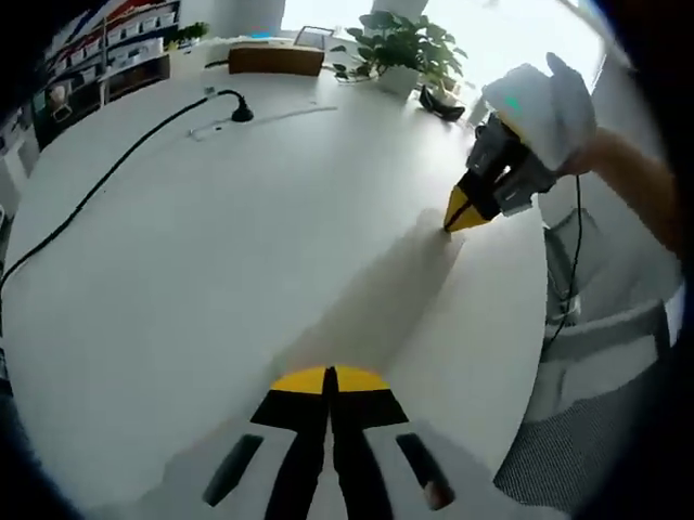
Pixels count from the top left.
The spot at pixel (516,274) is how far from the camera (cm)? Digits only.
28.3
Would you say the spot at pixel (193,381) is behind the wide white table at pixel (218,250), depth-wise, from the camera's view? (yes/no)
no
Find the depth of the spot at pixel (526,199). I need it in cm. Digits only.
14.0
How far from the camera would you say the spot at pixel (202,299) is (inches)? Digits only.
6.0
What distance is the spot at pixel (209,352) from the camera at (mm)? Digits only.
135
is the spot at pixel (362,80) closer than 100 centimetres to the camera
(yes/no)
yes
